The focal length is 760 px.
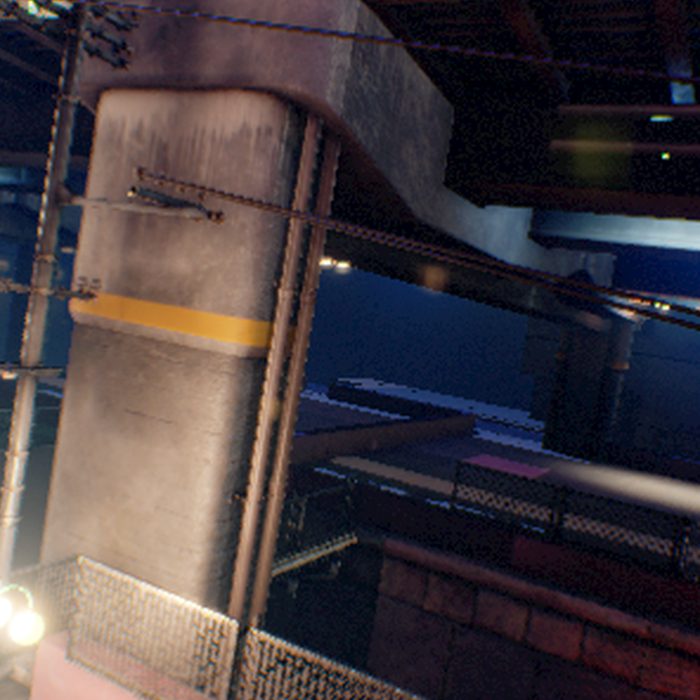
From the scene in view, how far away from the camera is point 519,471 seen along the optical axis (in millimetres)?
30471

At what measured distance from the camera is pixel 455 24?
10.4 m

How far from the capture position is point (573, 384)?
37459mm

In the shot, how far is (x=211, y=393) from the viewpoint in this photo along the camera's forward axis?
9.70 m

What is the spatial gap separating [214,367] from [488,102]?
21.2 ft

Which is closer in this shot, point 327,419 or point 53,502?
point 53,502

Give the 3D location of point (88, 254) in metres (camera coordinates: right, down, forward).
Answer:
(-3.73, -1.37, 10.73)

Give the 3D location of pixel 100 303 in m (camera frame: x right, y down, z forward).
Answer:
(-3.51, -0.65, 10.56)

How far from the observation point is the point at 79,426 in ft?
35.3

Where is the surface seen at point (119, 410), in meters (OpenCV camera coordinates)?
(-3.20, 0.83, 10.42)

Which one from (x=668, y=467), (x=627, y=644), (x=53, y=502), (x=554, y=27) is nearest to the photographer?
(x=554, y=27)

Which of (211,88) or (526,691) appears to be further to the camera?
(526,691)

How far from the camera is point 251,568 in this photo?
10.7m

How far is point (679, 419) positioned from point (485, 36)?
40.2 meters

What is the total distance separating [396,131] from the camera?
10.9 m

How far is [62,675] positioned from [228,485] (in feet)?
9.42

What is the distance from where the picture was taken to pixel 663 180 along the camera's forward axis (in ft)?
36.5

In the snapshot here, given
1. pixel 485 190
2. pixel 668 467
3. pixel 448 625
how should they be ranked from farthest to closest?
pixel 668 467 > pixel 448 625 > pixel 485 190

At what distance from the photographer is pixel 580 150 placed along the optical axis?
11.4m

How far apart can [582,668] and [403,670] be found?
14.0 ft

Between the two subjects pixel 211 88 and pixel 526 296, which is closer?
pixel 211 88

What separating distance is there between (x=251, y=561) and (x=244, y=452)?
1430 millimetres

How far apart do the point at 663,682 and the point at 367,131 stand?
41.3ft
